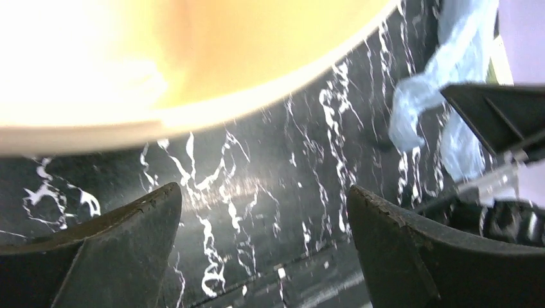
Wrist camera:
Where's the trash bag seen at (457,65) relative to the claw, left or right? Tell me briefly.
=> Easy: right.
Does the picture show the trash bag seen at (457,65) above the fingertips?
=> Yes.
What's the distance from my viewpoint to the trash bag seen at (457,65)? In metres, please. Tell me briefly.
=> 0.435 m or so.
